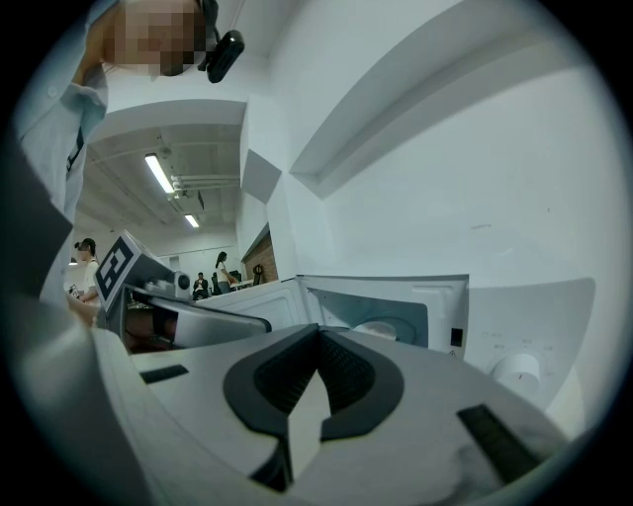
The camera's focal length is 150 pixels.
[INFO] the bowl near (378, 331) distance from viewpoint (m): 0.29
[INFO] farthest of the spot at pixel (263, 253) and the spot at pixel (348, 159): spot at pixel (263, 253)
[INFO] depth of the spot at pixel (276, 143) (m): 0.63
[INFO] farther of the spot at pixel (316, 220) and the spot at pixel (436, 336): spot at pixel (316, 220)
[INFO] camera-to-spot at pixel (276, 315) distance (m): 0.33
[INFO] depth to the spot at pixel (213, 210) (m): 3.56
